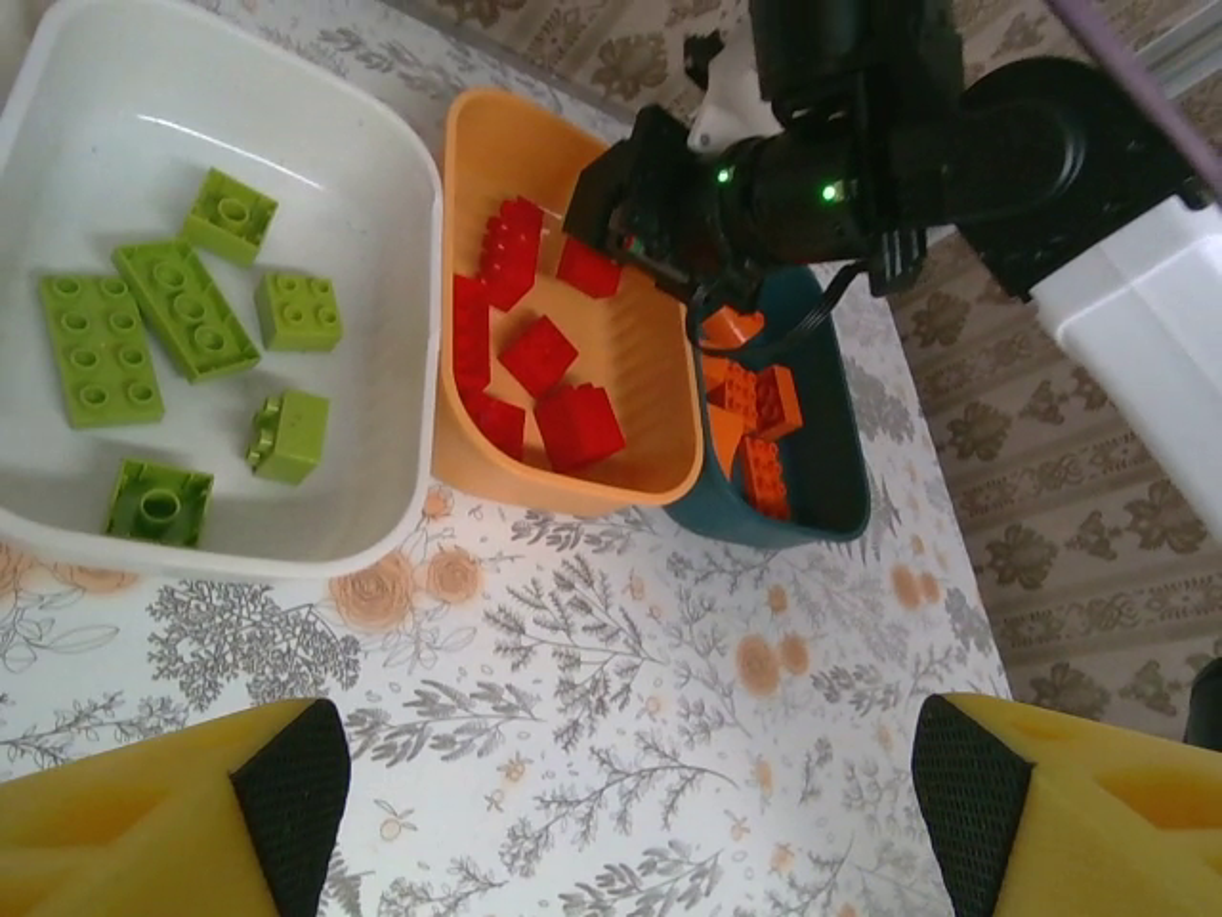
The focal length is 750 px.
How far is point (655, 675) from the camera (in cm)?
42.9
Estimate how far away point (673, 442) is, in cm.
43.0
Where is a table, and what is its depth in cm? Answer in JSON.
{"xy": [631, 631], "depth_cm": 43.0}
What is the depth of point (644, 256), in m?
0.359
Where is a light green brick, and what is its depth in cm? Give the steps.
Location: (184, 306)
Edges: (145, 243), (225, 373)
Size in the image = √((225 − 145)² + (373 − 243)²) = 153 px
Real size ≈ 6.6 cm
Distance from the camera = focal length × real size ÷ size in the image = 750 × 6.6 ÷ 153 = 32.4 cm
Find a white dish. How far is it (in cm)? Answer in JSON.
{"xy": [361, 211], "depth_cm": 39.4}
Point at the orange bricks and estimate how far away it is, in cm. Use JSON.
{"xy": [755, 430], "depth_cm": 55.3}
